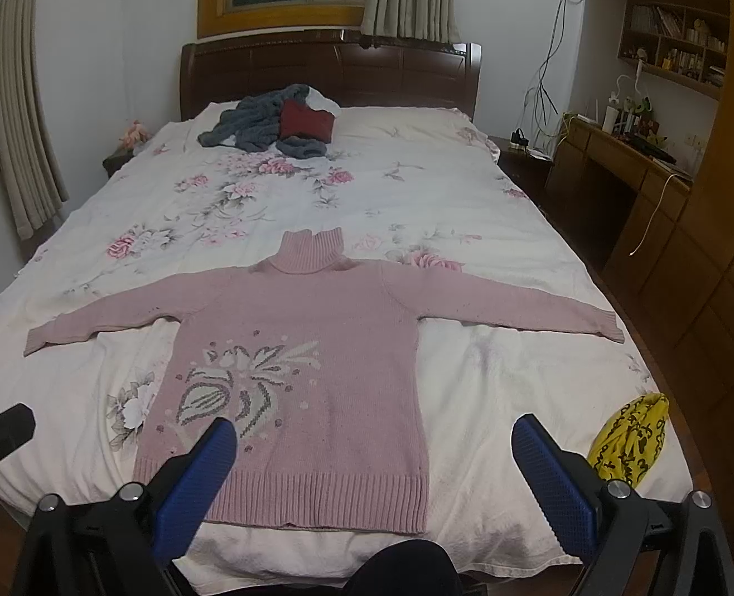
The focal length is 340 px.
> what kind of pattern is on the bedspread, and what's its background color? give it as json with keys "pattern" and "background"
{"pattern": "floral", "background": "white"}
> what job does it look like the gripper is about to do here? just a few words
folding a pink sweater
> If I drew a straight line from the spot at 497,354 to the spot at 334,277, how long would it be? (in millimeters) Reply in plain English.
The spot at 497,354 and the spot at 334,277 are 353 mm apart.
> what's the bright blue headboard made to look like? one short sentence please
the headboard isn't blue, it's dark brown and looks like wood.
